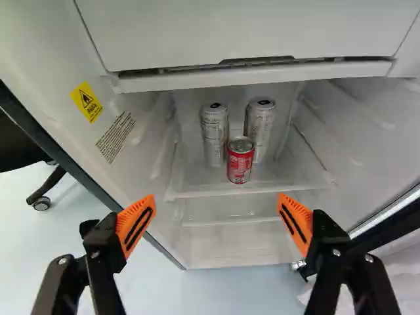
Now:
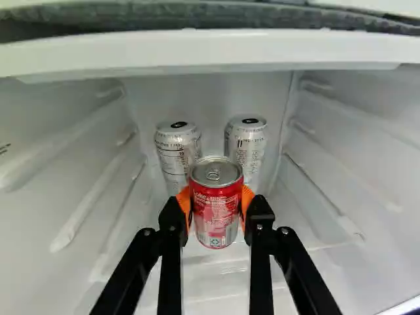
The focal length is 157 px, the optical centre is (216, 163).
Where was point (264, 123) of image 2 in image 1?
[273, 104]
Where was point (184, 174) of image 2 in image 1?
[219, 139]
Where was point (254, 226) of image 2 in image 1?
moved
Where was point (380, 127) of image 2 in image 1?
[356, 108]
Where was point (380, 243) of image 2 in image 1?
[345, 187]
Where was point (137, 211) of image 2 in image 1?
[179, 165]
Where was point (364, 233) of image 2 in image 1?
[337, 181]
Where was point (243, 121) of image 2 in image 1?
[258, 102]
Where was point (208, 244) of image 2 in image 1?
[234, 181]
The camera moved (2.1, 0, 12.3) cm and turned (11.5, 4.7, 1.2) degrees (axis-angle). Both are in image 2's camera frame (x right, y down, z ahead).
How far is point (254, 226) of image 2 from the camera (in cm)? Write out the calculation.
Match in image 1: it moved, so can't triangulate
Depth ≈ 12.7 cm
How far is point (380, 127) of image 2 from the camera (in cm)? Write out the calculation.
Match in image 1: (356, 108)
Lens distortion: too large to triangulate
Depth ≈ 19.7 cm
